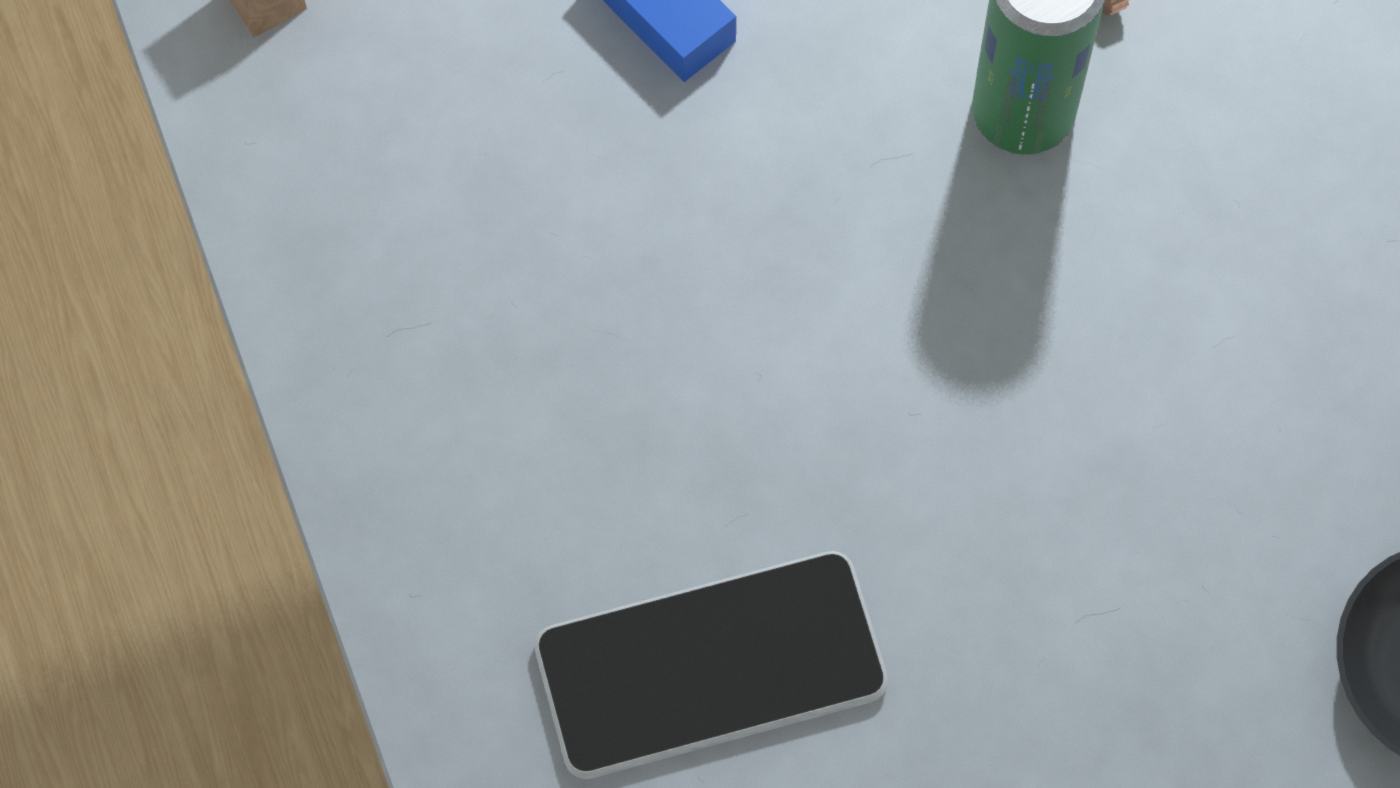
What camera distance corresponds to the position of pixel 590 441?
1.444 meters

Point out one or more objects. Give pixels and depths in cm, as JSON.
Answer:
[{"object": "phone", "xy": [710, 664], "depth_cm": 139.4}]

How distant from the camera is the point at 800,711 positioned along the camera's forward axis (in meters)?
1.385

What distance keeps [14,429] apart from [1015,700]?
3.655 ft

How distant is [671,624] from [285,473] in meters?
0.203

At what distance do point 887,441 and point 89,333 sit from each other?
103.2 cm

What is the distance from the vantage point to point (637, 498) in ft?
4.702

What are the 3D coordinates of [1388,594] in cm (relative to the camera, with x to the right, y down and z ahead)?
(32.4, 9.4, 140.1)

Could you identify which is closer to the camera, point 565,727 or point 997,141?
point 565,727

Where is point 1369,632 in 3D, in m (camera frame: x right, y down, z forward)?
(0.314, 0.112, 1.397)

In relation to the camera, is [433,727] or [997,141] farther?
[997,141]

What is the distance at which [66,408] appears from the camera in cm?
228.1

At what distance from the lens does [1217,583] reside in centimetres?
141.5

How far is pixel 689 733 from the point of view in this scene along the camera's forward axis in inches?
54.40

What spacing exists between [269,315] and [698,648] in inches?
10.80

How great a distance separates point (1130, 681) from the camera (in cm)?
139.8

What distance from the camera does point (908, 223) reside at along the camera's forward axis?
1486mm
